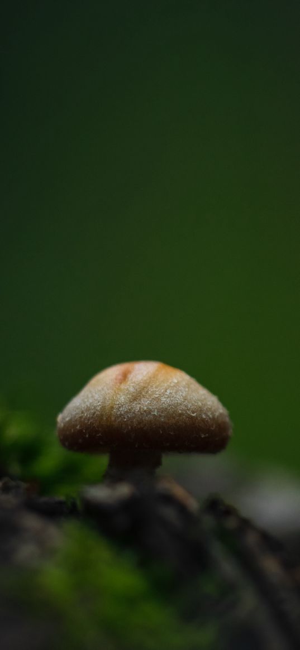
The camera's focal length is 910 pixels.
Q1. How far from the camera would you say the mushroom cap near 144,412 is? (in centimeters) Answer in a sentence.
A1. The distance between the lens and the mushroom cap near 144,412 is 10.8 centimeters.

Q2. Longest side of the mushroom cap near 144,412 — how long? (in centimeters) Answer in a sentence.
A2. Along its longest axis, the mushroom cap near 144,412 measures 2.0 centimeters.

